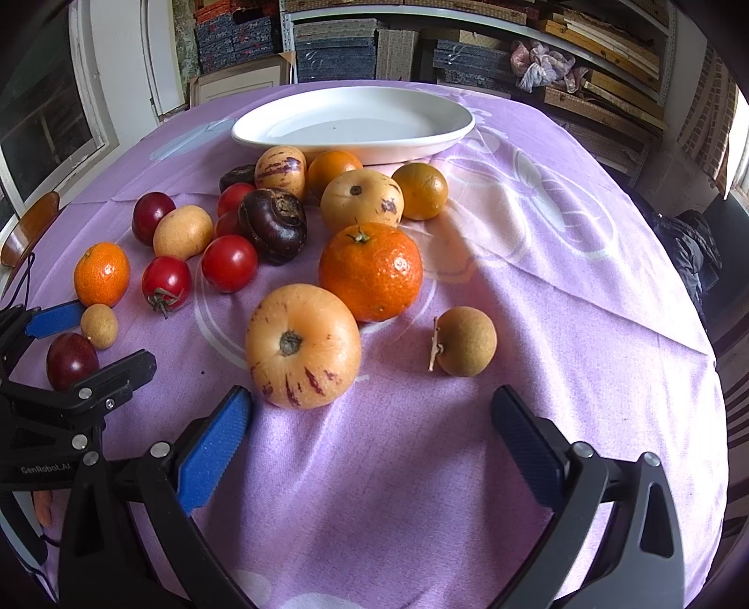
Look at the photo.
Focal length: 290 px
Question: Depth reading at the streaked yellow fruit @ (303, 345)?
(1) 4 inches (2) 3 inches (3) 6 inches
Answer: 1

Question: Across, is the streaked yellow fruit @ (303, 345) bigger than 3 inches?
(1) Yes (2) No
Answer: 2

